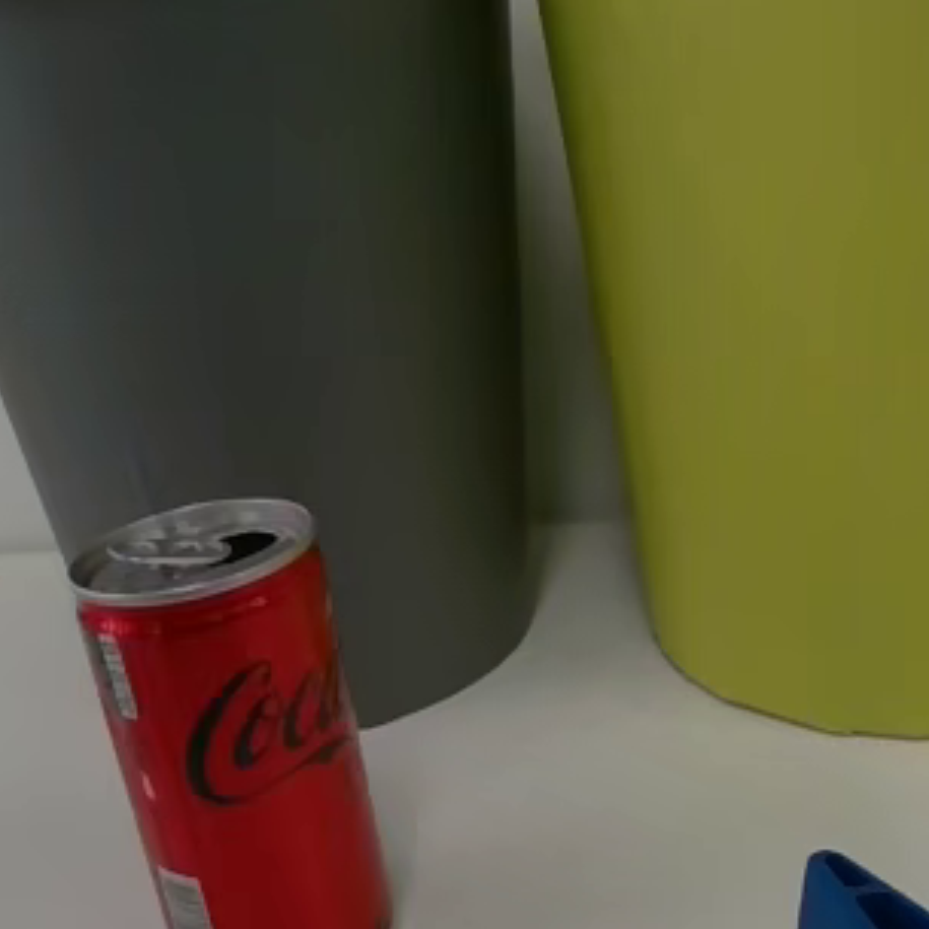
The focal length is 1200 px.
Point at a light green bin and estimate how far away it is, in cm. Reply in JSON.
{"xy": [857, 217], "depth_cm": 26.6}
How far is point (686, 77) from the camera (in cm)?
27.4
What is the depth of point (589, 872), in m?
0.293
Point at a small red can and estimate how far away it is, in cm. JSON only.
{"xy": [233, 759], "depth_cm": 23.6}
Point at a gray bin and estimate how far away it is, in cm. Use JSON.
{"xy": [233, 248], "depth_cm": 31.2}
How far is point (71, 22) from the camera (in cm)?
28.5
